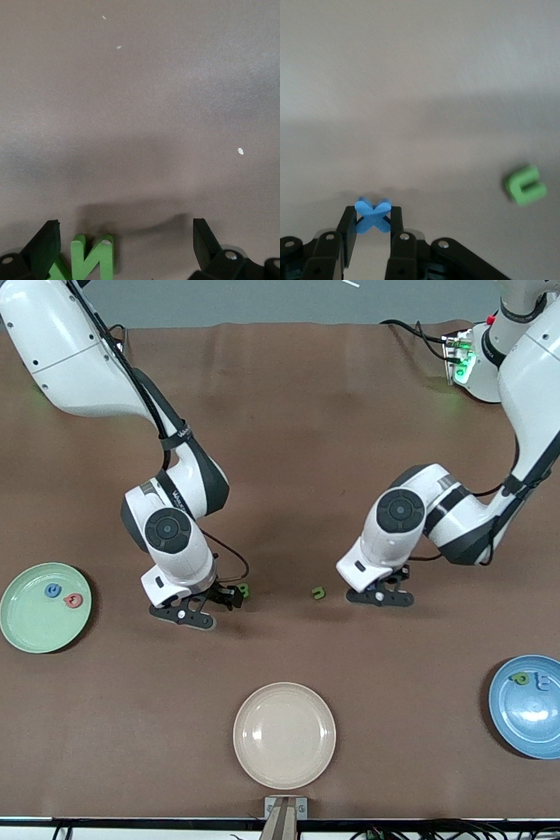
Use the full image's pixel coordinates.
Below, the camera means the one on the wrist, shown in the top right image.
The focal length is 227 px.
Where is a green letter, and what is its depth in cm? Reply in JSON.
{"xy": [525, 185], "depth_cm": 17.0}
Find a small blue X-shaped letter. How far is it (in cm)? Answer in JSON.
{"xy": [373, 209], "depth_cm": 15.5}
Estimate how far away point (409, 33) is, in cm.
15.9
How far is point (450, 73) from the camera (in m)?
0.16
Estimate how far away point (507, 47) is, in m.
0.16
